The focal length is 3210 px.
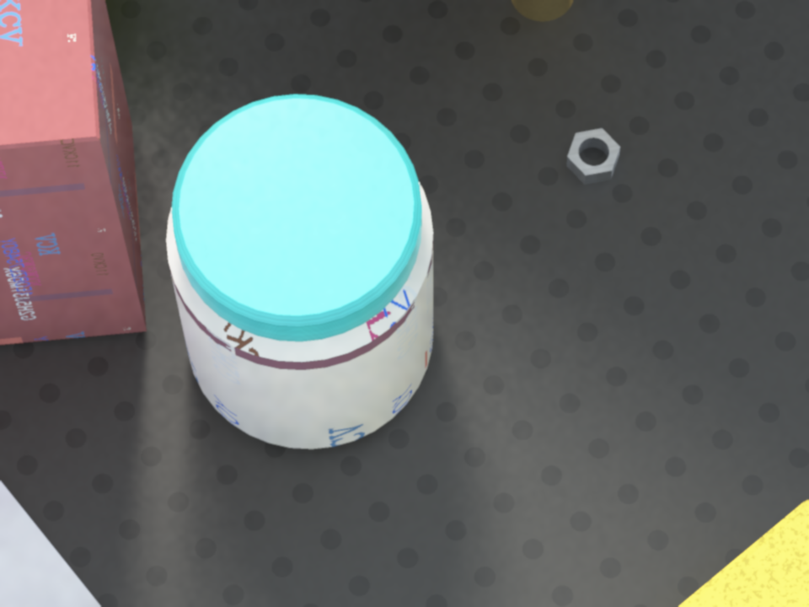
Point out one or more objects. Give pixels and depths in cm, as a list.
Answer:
- nut [597,142]: 88.5 cm

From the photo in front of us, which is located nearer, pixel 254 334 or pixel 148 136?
pixel 254 334

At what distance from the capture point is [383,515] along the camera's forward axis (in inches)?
33.53

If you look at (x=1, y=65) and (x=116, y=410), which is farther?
(x=116, y=410)

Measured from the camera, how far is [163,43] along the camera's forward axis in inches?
35.49

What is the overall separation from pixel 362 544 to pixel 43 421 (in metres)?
0.092

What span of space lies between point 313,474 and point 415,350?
51 millimetres

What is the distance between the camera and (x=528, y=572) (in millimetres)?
846

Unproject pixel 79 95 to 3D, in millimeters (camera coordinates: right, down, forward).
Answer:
(-76, -49, 751)

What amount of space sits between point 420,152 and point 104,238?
119mm

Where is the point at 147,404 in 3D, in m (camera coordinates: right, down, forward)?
(-0.069, 0.027, 0.863)

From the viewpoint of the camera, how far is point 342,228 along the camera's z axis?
779 mm

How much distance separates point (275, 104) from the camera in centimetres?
79.1

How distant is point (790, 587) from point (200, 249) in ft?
0.558

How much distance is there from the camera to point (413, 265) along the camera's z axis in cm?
78.8

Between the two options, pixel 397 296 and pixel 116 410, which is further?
pixel 116 410

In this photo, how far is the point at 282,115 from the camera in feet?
2.592

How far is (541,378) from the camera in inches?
34.06
